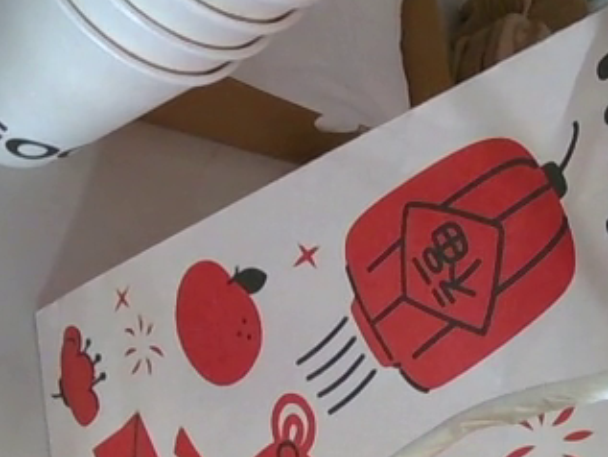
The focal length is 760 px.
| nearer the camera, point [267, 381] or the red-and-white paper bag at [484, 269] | the red-and-white paper bag at [484, 269] |
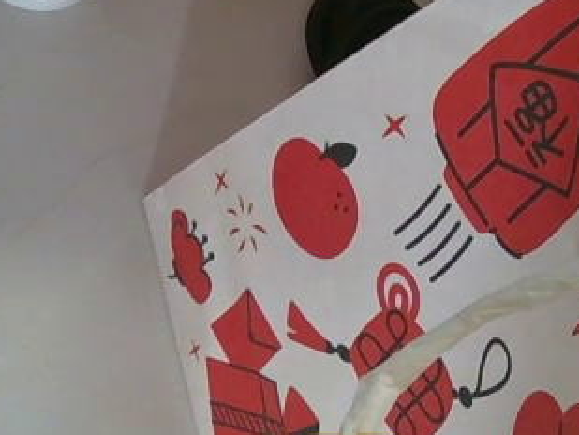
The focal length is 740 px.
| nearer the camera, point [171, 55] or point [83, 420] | point [83, 420] |
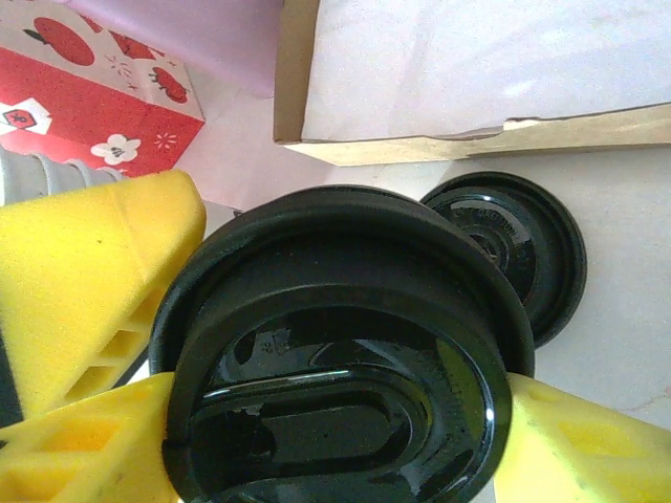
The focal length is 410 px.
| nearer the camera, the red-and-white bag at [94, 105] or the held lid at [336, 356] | the held lid |
